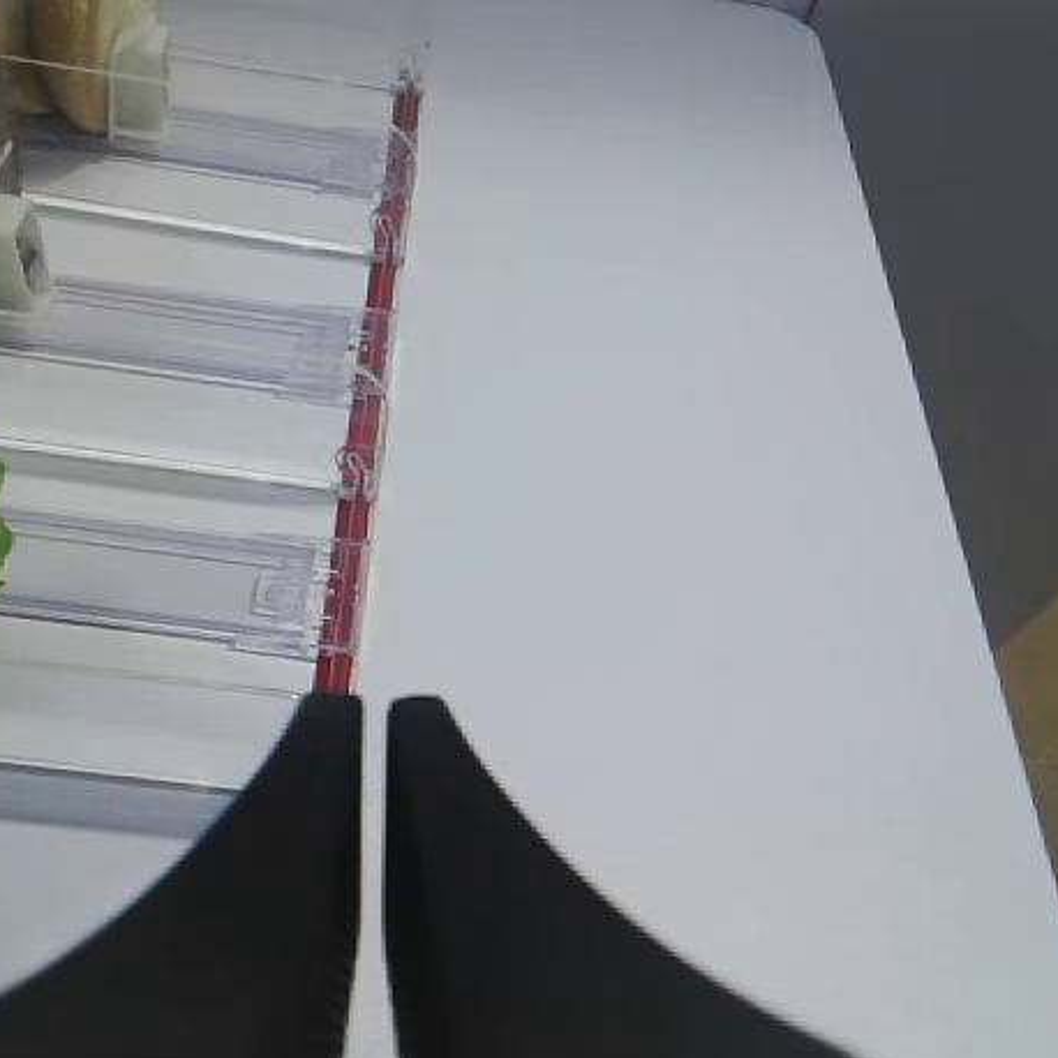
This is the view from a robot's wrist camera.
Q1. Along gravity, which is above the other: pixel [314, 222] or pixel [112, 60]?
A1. pixel [112, 60]

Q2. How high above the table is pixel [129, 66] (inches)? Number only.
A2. 1.6

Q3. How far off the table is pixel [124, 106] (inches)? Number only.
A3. 0.8

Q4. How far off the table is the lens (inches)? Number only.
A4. 11.3

